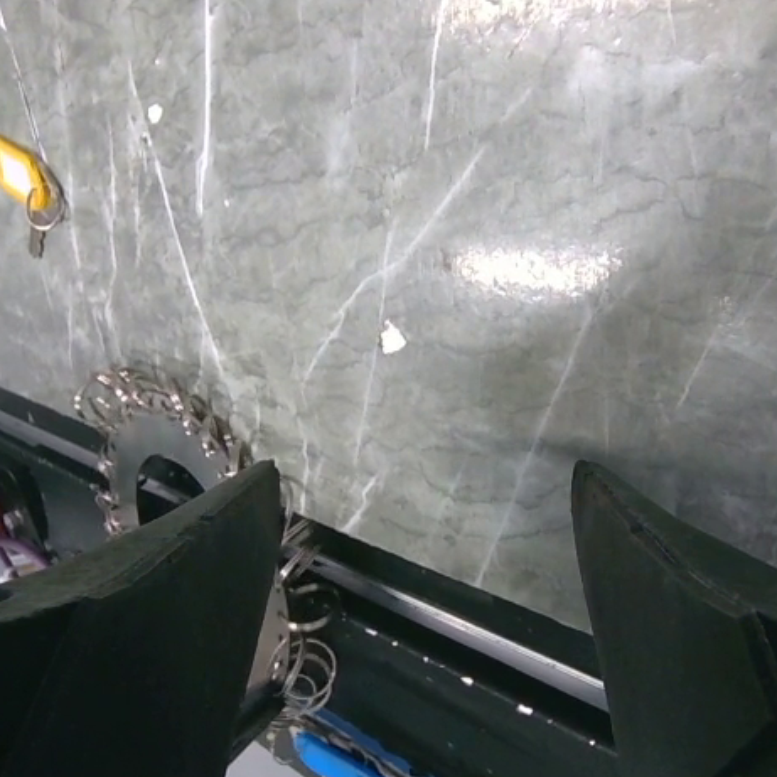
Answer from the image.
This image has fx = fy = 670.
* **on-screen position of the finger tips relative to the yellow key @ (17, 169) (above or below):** below
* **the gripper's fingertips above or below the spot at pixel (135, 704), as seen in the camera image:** above
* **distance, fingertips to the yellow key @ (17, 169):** 231 millimetres
